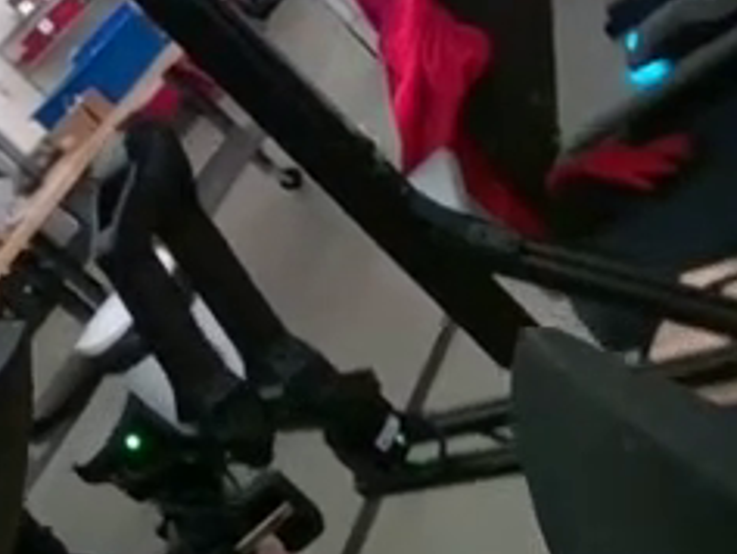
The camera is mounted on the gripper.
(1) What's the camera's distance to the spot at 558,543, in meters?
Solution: 0.102 meters, roughly.
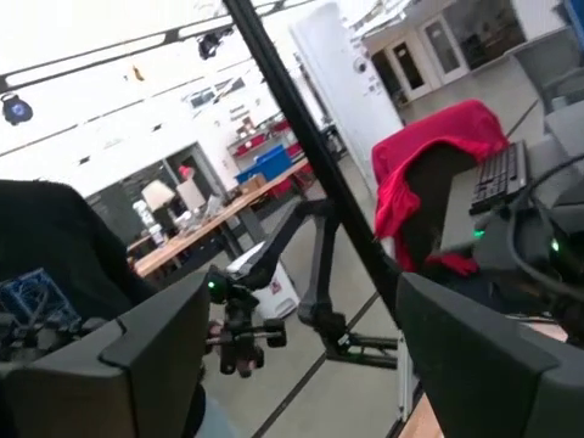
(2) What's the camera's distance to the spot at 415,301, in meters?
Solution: 0.095 meters, roughly.
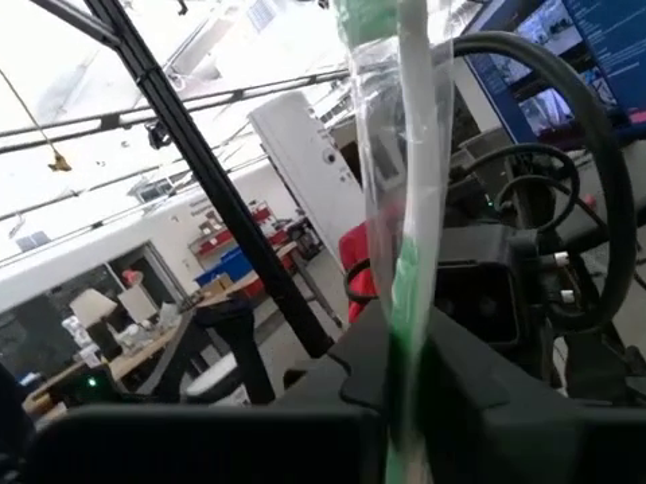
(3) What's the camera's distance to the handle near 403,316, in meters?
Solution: 0.081 meters, roughly.
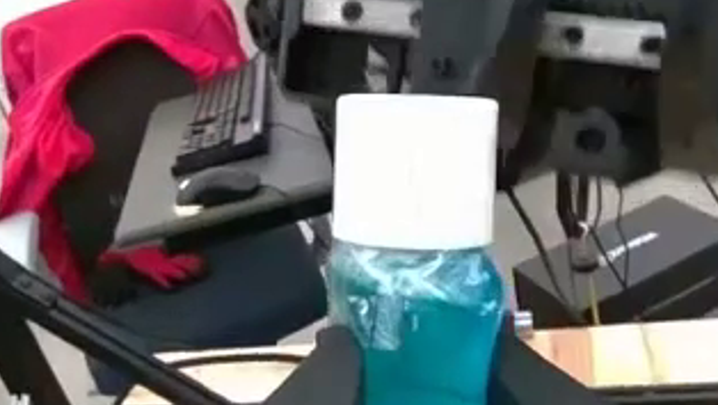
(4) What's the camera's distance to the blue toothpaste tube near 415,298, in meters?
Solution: 0.097 meters, roughly.
